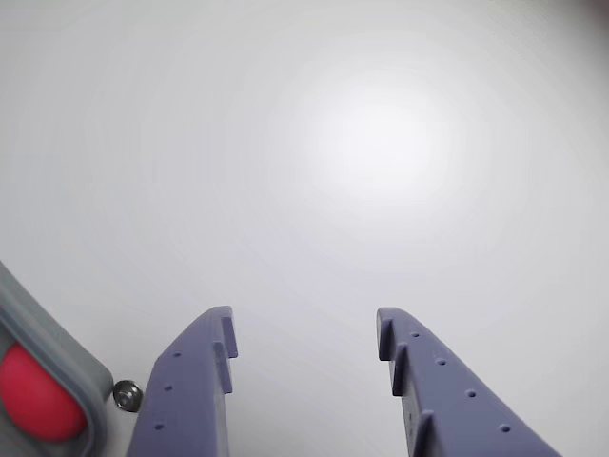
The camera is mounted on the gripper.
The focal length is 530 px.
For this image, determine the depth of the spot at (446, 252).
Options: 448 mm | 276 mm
276 mm
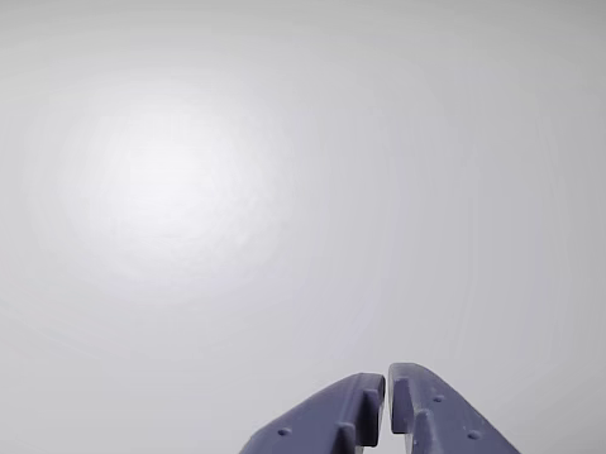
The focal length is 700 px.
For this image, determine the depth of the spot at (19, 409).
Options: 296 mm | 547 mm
296 mm
